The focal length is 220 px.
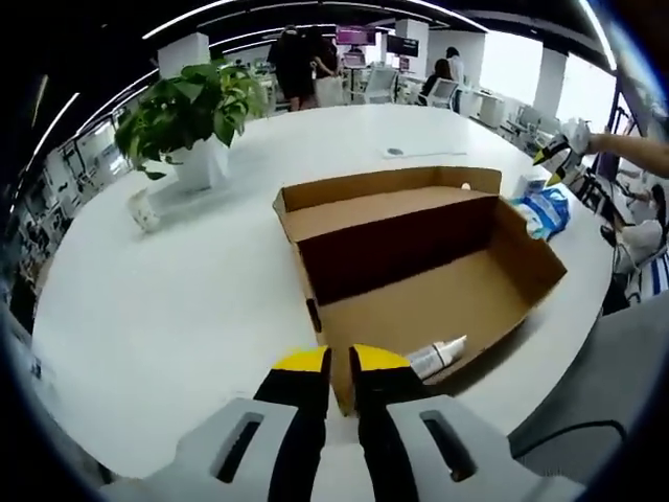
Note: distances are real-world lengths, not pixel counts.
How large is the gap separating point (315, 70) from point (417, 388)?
118.24 inches

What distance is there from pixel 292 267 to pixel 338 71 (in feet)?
9.488

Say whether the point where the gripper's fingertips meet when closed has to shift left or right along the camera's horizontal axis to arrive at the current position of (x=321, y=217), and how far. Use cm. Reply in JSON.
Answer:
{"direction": "left", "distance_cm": 2.3}

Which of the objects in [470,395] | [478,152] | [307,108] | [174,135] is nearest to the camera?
[470,395]

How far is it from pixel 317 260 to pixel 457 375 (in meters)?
0.202

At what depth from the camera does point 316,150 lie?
541 mm

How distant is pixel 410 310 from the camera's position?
0.811 ft

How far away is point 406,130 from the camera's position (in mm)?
657

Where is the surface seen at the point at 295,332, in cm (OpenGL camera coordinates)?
(-5.4, -9.4, -23.6)

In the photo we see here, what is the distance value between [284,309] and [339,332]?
0.238 feet

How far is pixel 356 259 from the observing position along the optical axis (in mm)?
243

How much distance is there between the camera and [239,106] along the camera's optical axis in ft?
1.266

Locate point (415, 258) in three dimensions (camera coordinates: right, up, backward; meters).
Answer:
(0.095, -0.013, -0.278)

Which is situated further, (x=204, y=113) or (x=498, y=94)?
(x=498, y=94)

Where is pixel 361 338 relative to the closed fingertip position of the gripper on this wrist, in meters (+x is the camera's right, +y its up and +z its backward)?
(0.023, -0.047, -0.103)

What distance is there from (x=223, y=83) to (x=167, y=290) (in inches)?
17.26

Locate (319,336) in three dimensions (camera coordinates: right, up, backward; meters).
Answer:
(-0.017, -0.065, -0.156)

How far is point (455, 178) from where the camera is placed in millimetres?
343

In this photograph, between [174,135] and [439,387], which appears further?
[174,135]

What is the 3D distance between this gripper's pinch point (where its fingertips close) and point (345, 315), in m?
0.124

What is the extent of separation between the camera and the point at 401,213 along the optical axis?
225mm

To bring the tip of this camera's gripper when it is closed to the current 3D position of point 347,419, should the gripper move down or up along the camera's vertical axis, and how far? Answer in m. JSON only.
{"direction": "down", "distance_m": 0.119}

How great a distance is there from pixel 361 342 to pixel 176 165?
50.8 centimetres

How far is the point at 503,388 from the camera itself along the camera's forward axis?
16.9 cm

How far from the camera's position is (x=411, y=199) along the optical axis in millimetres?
291

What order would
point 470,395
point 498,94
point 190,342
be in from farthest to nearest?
1. point 498,94
2. point 190,342
3. point 470,395

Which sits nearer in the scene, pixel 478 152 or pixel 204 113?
pixel 204 113
